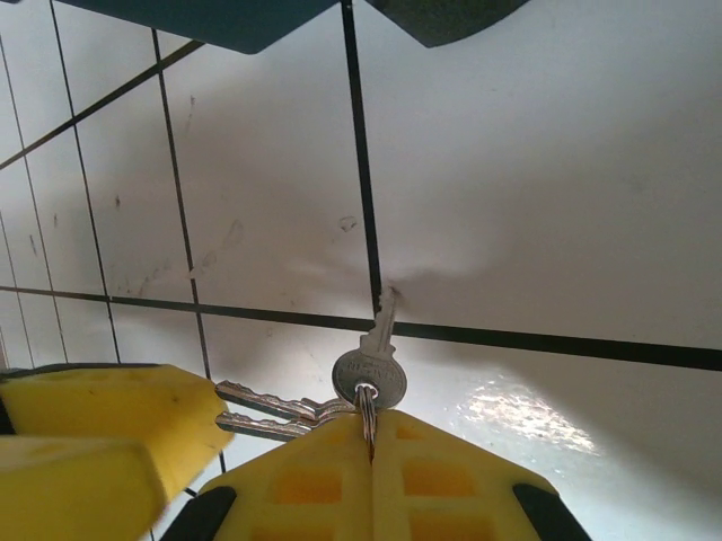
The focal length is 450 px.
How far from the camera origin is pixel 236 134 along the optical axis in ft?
0.504

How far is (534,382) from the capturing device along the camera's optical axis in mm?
101

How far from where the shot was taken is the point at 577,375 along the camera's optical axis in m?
0.094

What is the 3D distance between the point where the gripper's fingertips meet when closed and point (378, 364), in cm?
1.8

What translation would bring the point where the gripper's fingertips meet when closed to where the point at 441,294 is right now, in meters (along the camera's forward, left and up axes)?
(0.019, -0.018, 0.029)

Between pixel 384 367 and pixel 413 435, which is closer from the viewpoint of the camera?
pixel 413 435

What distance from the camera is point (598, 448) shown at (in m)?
0.094

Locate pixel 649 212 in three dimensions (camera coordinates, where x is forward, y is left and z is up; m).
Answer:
(0.081, -0.053, 0.012)

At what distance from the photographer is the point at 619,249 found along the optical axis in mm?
85

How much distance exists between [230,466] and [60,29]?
24.0cm

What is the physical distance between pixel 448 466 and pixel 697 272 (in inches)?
2.19

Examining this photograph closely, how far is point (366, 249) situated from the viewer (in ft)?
0.412

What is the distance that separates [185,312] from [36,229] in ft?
0.672

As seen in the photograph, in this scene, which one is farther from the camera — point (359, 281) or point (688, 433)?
point (359, 281)

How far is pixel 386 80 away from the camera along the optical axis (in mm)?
112

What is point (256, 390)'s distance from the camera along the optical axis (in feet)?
0.566

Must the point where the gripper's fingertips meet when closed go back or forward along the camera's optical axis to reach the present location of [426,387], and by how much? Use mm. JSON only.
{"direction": "forward", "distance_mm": 27}

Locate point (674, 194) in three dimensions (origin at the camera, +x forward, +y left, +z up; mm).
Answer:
(78, -56, 14)

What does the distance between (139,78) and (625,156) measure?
0.625 feet

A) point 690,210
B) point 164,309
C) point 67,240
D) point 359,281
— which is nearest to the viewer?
point 690,210

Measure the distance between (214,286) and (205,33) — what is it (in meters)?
0.094

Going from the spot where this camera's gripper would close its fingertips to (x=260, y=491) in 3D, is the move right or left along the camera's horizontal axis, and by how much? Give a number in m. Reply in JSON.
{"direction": "left", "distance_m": 0.016}

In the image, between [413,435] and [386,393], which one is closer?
[413,435]

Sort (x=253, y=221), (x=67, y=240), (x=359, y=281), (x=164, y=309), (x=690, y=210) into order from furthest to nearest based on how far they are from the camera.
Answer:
(x=67, y=240) > (x=164, y=309) > (x=253, y=221) > (x=359, y=281) > (x=690, y=210)

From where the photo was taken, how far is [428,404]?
4.77 inches

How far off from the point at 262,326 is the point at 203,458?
0.058 meters

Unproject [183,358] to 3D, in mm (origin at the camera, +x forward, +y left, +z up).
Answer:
(207, 83, -39)
